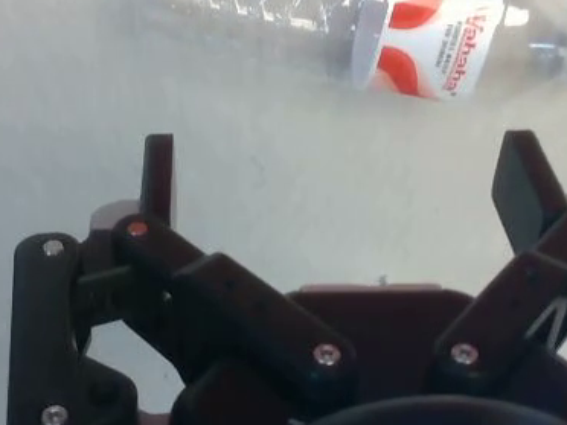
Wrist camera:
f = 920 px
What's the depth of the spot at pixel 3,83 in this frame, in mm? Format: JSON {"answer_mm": 488}
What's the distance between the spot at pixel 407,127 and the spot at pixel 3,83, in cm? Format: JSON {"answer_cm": 21.5}
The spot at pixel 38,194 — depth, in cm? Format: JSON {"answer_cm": 52.1}
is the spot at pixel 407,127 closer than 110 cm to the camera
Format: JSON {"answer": true}
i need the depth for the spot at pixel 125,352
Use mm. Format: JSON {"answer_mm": 581}
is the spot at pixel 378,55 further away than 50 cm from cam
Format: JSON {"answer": false}
